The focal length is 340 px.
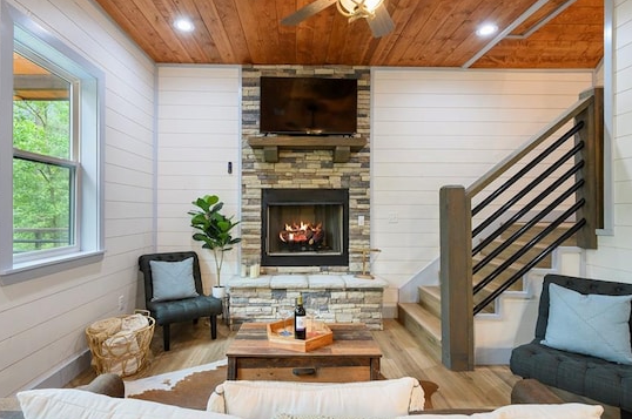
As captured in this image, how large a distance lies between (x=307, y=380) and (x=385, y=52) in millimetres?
3451

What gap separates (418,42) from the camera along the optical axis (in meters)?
3.70

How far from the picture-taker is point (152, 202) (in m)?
3.92

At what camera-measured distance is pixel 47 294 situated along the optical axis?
222cm

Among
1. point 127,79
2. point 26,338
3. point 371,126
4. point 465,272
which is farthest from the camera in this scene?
point 371,126

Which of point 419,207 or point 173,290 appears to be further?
point 419,207

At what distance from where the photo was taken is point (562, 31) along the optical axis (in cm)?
368

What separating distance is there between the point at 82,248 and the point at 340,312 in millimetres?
2535

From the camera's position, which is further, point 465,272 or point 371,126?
point 371,126

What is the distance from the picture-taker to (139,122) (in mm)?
3611

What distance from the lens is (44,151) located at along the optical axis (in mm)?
2395

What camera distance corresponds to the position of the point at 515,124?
4405 mm

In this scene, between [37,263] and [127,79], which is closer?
[37,263]

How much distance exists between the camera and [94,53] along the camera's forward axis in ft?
9.15

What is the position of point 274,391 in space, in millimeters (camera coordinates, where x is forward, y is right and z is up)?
(977, -123, -529)

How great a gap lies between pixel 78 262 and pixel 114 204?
2.37 ft

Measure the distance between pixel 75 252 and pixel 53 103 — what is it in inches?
46.6

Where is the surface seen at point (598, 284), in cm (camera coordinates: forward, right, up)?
(250, 195, -52)

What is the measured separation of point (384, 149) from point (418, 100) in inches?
29.2

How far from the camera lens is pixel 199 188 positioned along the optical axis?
160 inches

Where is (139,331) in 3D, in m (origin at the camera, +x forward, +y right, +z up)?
(2.57, -1.39, -0.96)

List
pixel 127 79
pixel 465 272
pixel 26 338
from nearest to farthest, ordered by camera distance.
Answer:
1. pixel 26 338
2. pixel 465 272
3. pixel 127 79

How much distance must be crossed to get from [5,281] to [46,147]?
105 centimetres
